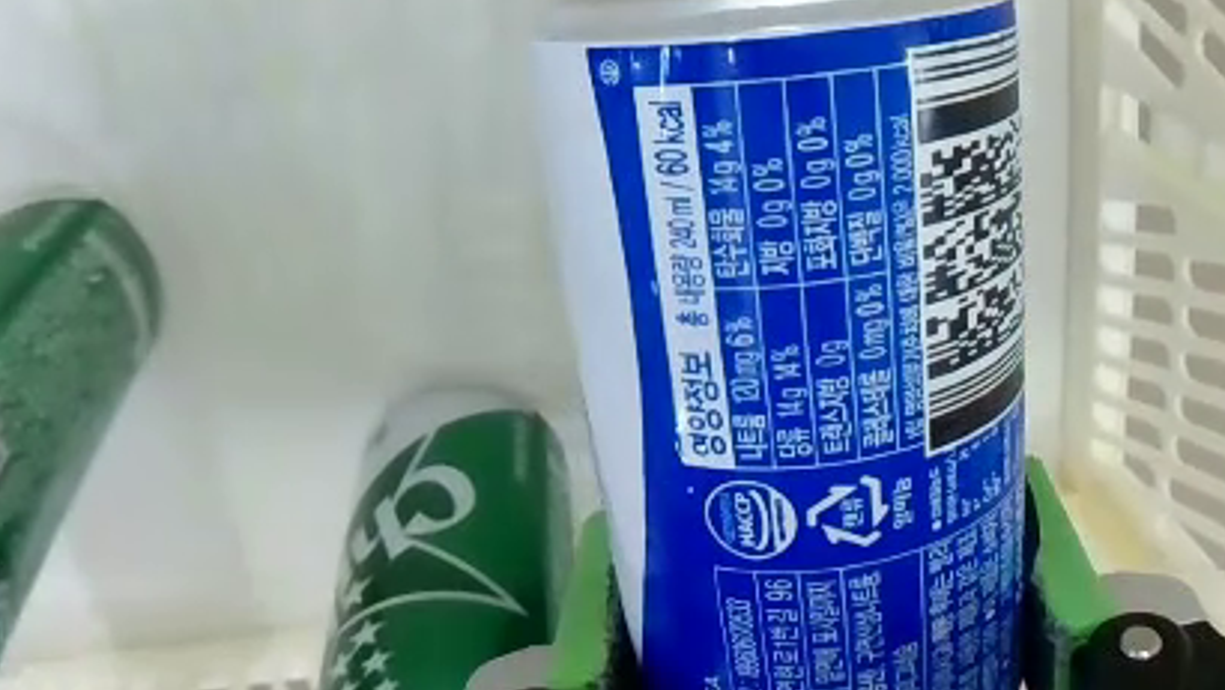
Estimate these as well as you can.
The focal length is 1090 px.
**Measuring horizontal pixel position from the image's left edge, is the green can @ (x=452, y=577) farther from that edge than the barcode @ (x=963, y=85)? Format: JSON**
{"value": "no"}

**For an observer way out past the barcode @ (x=963, y=85) and the green can @ (x=452, y=577), facing the camera, which would be the background object, the barcode @ (x=963, y=85) or the green can @ (x=452, y=577)? Format: JSON**
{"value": "the barcode"}

**Suppose scene points in front of the lens get negative z values. Which object's z is the minimum of the two, the barcode @ (x=963, y=85) or the green can @ (x=452, y=577)? Format: JSON**
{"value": "the green can"}

**Turn this picture upside down. Is the green can @ (x=452, y=577) then on the left or right of the barcode @ (x=963, y=85)? Format: JSON**
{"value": "right"}

